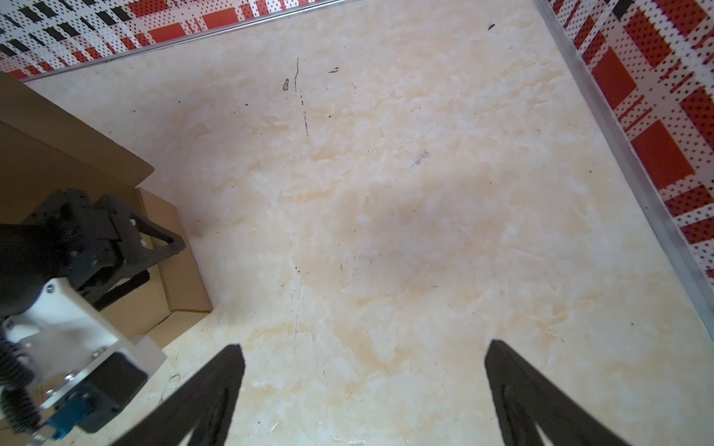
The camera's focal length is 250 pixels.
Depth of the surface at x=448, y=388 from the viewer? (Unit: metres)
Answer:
around 0.222 m
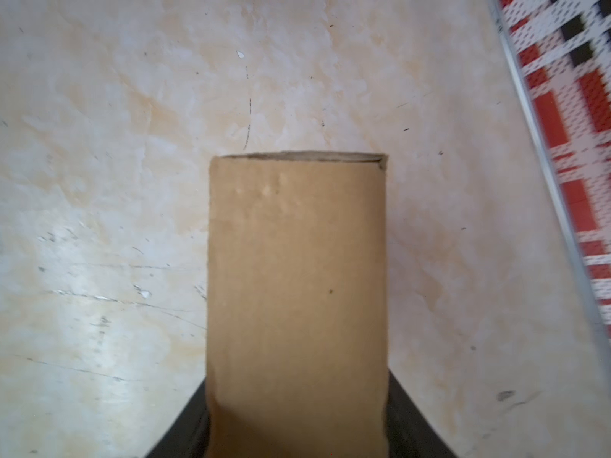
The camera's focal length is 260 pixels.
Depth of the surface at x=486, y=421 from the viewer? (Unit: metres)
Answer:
around 0.292 m
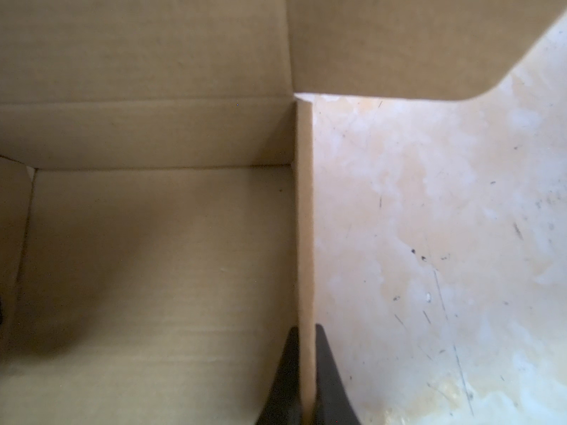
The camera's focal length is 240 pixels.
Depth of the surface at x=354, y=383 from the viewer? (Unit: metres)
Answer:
around 0.106 m
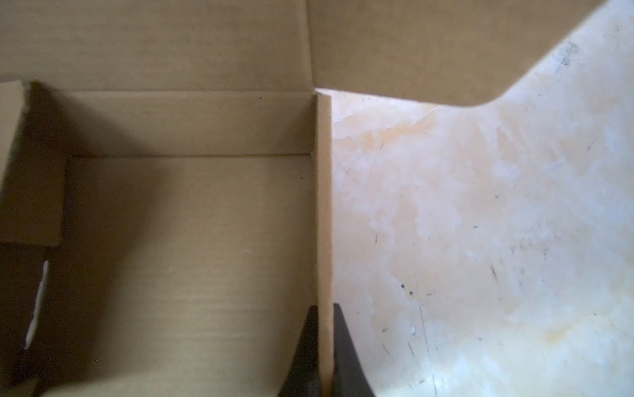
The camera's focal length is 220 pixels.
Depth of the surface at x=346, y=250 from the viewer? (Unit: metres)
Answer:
around 0.123 m
